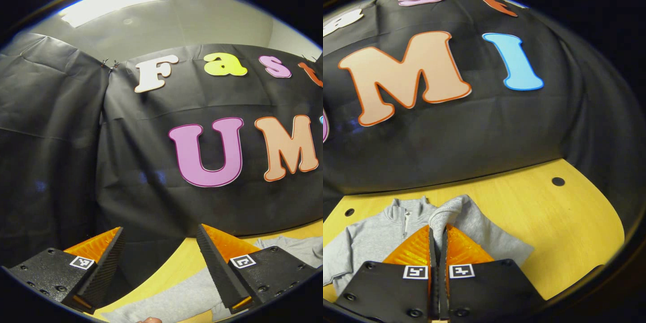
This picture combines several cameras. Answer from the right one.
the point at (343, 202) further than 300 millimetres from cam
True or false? True.
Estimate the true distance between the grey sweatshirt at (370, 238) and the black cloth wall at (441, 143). 449 millimetres.
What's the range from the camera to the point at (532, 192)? 503 millimetres.
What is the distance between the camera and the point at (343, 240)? 234 millimetres.
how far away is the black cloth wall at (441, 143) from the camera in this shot 470 millimetres.
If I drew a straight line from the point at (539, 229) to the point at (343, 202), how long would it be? 861 millimetres.
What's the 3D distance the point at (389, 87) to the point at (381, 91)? 29 millimetres.
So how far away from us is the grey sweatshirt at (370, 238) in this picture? 292 millimetres.
